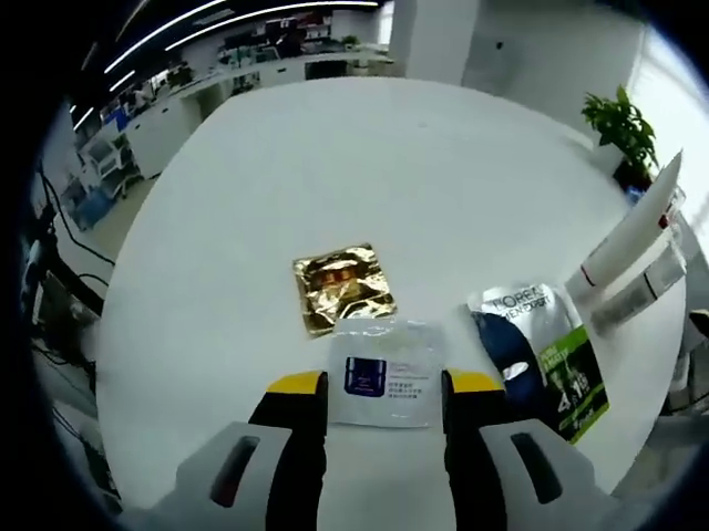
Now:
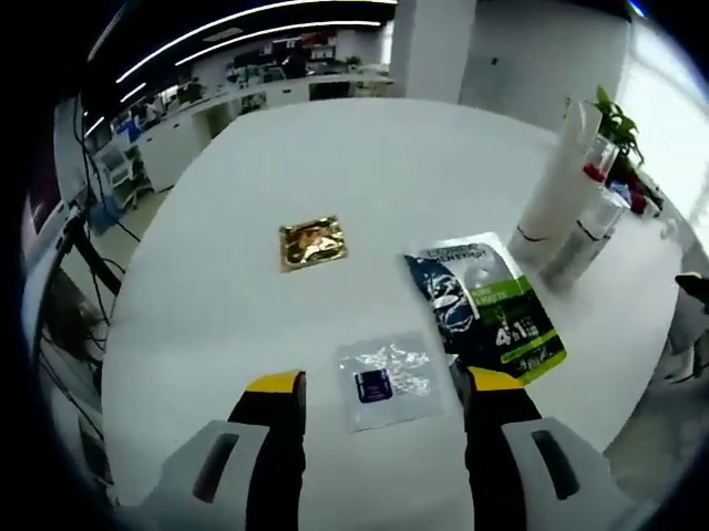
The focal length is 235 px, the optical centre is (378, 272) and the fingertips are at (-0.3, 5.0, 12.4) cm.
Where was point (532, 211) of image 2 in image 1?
[605, 258]
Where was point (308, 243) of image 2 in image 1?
[339, 290]
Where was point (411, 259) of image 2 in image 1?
[479, 316]
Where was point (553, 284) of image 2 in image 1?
[603, 330]
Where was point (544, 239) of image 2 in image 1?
[604, 284]
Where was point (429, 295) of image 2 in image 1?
[500, 364]
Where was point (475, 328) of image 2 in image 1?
[542, 395]
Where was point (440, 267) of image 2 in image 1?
[510, 325]
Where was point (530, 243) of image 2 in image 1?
[590, 287]
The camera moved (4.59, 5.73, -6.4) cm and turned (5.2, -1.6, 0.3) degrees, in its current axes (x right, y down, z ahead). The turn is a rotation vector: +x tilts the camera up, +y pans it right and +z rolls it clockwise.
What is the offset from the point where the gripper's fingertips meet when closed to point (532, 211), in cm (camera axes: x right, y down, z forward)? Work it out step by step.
Same point in image 1: (605, 258)
Lens distortion: too large to triangulate
Depth ≈ 18.7 cm
Right of the camera ≈ 15.0 cm
Down from the camera ≈ -5.9 cm
Offset = (right, down, depth) - fingertips = (15.0, -5.9, 18.7) - (-0.3, 5.0, 12.4) = (15.3, -10.9, 6.3) cm
Is that point where the fingertips would close? no
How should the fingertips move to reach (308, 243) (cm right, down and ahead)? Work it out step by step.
Same point in image 1: (339, 290)
Lens distortion: small
Without the rotation = (339, 290) rotated by (-5.2, 1.6, -0.3) degrees = (345, 312)
Shift in y = 312 - 243 = 69 px
Pixels from centre = 312 - 272 = 40 px
Depth = (focal length * move down - pixels from centre * move ahead) / shift = (235 * 5.73 - 40 * (-6.4)) / 69 = (1346.55 - (-256)) / 69 = 1602.55 / 69 = 23.2 cm
Right of the camera ≈ -7.1 cm
Down from the camera ≈ -3.0 cm
Offset = (right, down, depth) - fingertips = (-7.1, -3.0, 23.2) - (-0.3, 5.0, 12.4) = (-6.8, -8.0, 10.8) cm
Is that point where the fingertips would close? no
